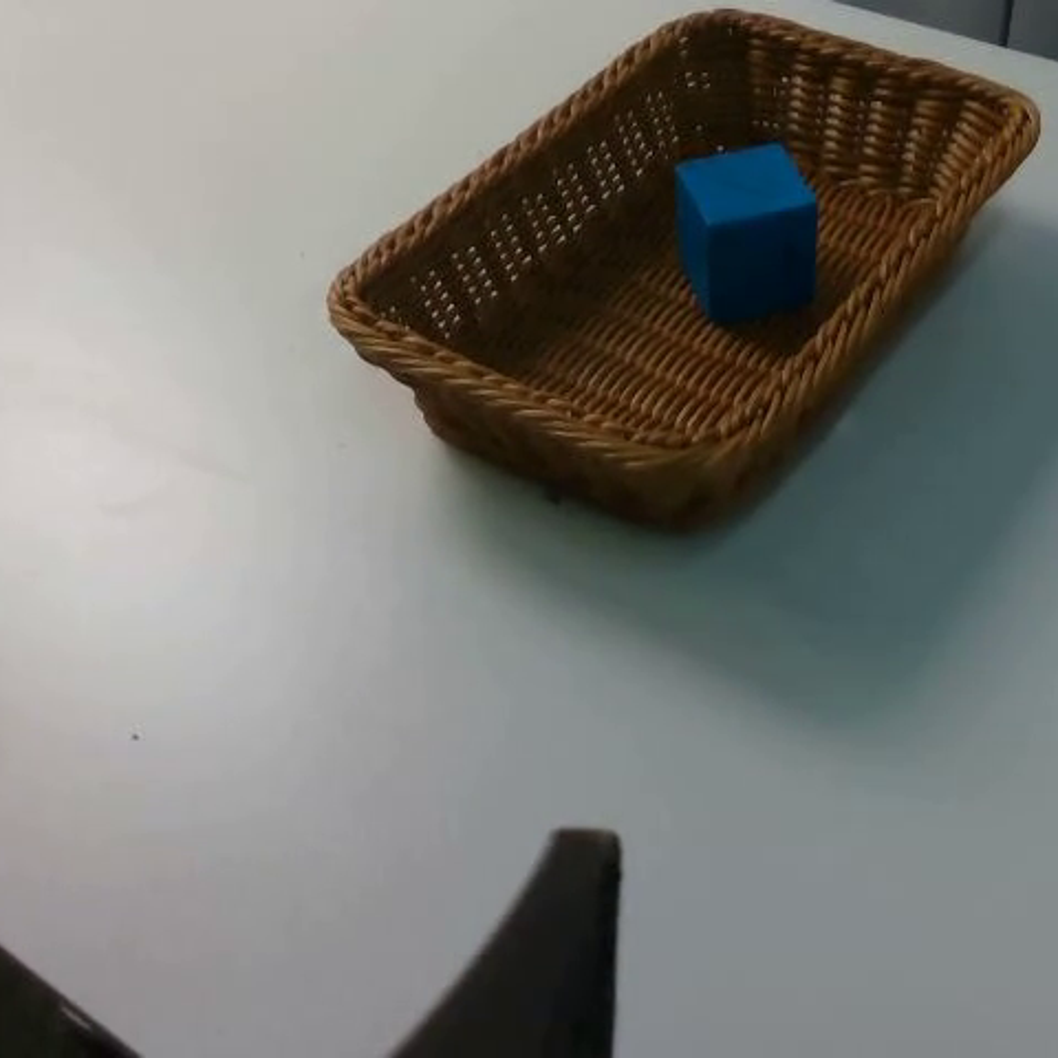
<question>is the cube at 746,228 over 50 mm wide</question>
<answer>Yes.</answer>
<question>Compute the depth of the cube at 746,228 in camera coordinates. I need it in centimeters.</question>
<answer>55.2 cm.</answer>
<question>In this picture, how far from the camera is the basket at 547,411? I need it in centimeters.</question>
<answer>47.3 cm.</answer>
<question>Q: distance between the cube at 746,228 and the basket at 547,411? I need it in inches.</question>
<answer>5.4 in.</answer>
